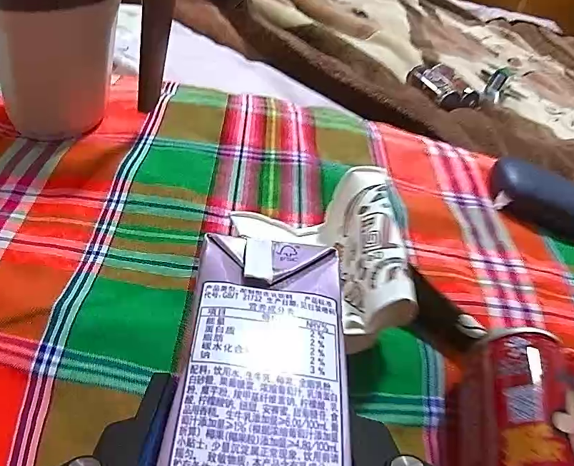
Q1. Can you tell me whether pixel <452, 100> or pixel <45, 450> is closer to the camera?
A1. pixel <45, 450>

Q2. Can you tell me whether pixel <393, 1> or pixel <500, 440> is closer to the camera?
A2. pixel <500, 440>

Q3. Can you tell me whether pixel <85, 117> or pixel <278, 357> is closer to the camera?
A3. pixel <278, 357>

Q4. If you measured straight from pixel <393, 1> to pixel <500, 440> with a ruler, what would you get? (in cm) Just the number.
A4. 117.1

